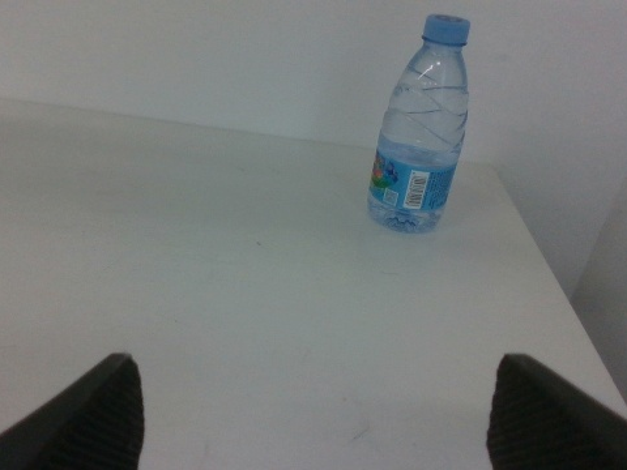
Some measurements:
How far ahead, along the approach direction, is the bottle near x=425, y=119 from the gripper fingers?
0.347 m.
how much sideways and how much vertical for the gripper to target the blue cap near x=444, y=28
Right 0.102 m; up 0.062 m.
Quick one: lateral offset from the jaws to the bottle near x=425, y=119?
Right 0.093 m.
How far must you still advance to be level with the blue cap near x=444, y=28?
0.346 m.
